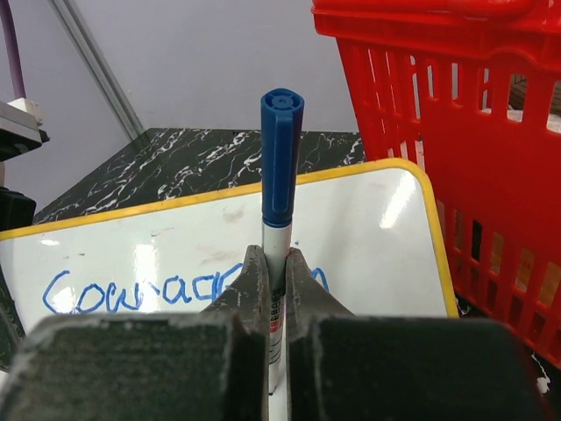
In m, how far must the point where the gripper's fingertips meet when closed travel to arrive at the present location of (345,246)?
0.055

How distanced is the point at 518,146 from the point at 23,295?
0.305 m

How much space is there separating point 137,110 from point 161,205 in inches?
25.40

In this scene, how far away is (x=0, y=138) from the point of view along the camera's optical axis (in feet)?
0.734

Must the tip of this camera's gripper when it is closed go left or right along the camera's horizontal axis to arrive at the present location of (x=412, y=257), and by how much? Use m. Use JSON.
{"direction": "right", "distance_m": 0.071}

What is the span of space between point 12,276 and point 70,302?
0.159ft

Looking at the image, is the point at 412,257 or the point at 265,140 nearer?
the point at 265,140

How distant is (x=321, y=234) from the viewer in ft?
0.635

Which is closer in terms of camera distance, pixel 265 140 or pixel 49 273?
pixel 265 140

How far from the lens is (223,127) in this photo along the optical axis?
0.687 metres

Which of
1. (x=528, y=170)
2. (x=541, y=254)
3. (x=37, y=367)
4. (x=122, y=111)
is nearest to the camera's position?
(x=37, y=367)

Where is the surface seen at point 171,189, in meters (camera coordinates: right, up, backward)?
(-0.182, 0.039, -0.554)

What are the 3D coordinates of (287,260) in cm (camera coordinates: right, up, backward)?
(0.1, -1.7, -12.8)

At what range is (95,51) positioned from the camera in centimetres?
67.3

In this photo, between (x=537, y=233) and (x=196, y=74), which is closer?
(x=537, y=233)

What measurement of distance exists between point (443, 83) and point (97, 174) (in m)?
0.658

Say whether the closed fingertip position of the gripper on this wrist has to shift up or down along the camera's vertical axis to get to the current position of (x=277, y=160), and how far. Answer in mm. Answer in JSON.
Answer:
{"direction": "up", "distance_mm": 35}

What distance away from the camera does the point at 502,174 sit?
181 mm

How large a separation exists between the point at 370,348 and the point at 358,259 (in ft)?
0.524

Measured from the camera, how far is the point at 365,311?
18.5 cm

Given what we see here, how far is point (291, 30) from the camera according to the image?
494 mm

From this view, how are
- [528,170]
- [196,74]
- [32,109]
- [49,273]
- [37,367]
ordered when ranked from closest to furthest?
1. [37,367]
2. [528,170]
3. [49,273]
4. [32,109]
5. [196,74]

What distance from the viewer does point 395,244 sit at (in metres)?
0.186

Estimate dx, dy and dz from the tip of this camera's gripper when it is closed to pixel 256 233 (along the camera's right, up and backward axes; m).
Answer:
(-0.014, 0.008, -0.051)

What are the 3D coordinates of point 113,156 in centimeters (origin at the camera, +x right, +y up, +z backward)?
(-35.4, 12.0, -70.9)

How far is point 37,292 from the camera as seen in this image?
22.3 centimetres

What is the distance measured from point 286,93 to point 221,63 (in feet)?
1.797
